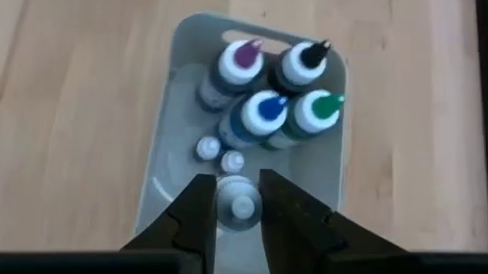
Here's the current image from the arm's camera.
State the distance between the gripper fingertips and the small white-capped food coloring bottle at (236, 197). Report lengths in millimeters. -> 17
